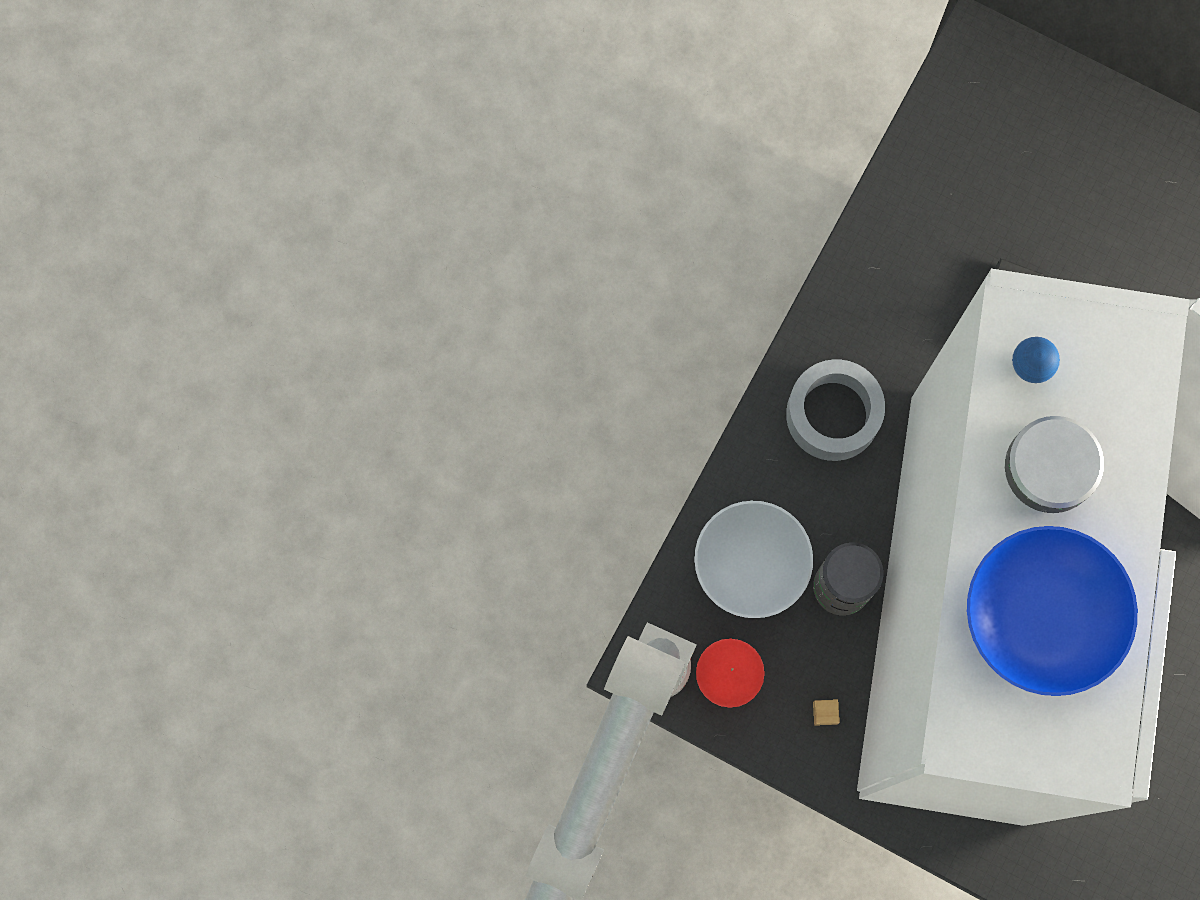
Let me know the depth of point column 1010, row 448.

In camera coordinates, point column 1010, row 448 has a depth of 2.05 meters.

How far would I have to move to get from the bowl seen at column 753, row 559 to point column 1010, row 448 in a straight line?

The direct distance between the bowl seen at column 753, row 559 and point column 1010, row 448 works out to 0.58 meters.

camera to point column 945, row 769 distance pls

In camera coordinates, point column 945, row 769 has a depth of 2.01 meters.

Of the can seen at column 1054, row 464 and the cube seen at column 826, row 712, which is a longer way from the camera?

Between the can seen at column 1054, row 464 and the cube seen at column 826, row 712, the object deeper in the scene is the cube.

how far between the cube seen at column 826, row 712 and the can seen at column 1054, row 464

Between the cube seen at column 826, row 712 and the can seen at column 1054, row 464, the distance is 0.58 meters.

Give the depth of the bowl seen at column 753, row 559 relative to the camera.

The estimated depth of the bowl seen at column 753, row 559 from the camera is 2.57 meters.

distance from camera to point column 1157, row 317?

The depth at point column 1157, row 317 is 2.10 meters.

